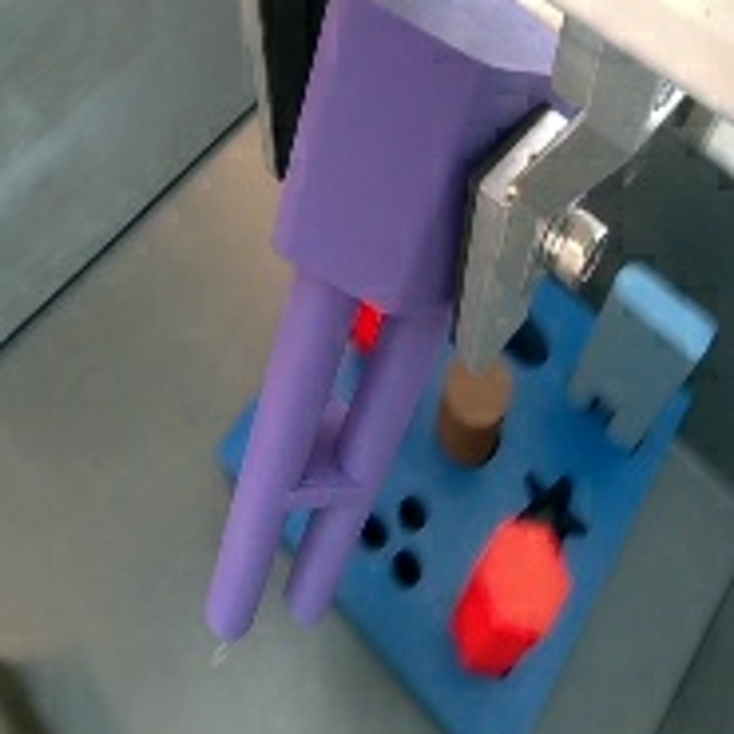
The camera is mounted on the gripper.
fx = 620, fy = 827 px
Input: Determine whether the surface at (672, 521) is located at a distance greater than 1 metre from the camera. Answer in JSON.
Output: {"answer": false}
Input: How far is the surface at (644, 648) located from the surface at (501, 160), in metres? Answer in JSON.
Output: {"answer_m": 0.381}
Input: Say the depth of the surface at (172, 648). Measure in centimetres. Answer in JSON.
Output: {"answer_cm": 41.5}
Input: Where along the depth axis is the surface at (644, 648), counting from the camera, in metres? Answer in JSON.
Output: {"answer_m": 0.415}
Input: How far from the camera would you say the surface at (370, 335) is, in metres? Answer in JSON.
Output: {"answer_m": 0.414}
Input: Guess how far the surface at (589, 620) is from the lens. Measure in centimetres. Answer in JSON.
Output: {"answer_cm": 42.1}
